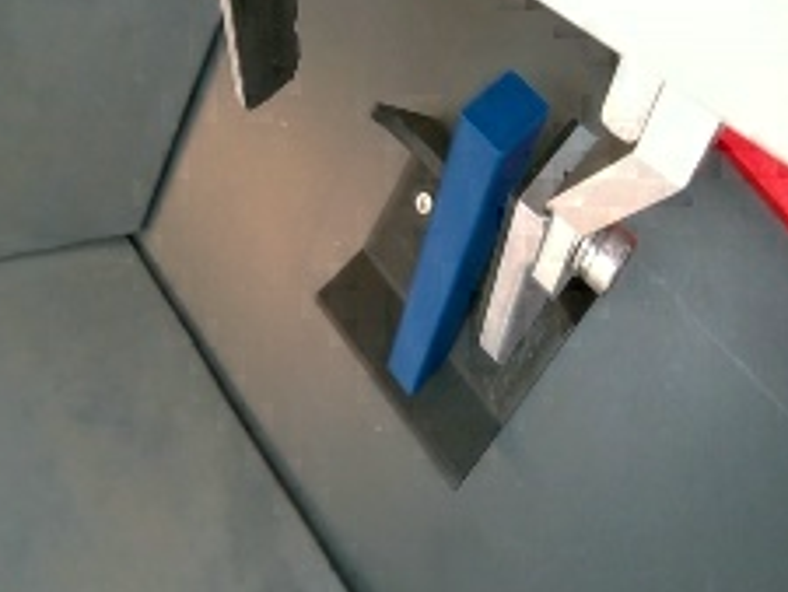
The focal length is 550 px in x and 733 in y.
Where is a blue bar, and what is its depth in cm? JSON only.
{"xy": [488, 155], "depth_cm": 19.6}
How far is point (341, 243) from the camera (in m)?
0.37
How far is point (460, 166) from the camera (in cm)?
20.9
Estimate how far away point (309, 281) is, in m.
0.39
